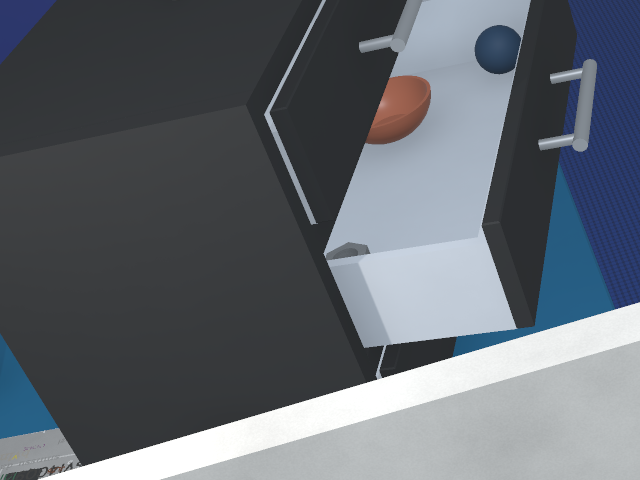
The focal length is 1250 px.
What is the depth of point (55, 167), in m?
0.790
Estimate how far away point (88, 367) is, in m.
0.893
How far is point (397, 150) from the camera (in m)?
1.064
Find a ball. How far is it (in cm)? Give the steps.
Pixel: (497, 49)
Endpoints: (491, 72), (501, 25)
Apparent size = √((501 - 491)² + (72 - 25)²) = 48 px
Real size ≈ 4.1 cm
Depth = focal length × real size / apparent size = 1250 × 4.1 / 48 = 106.8 cm
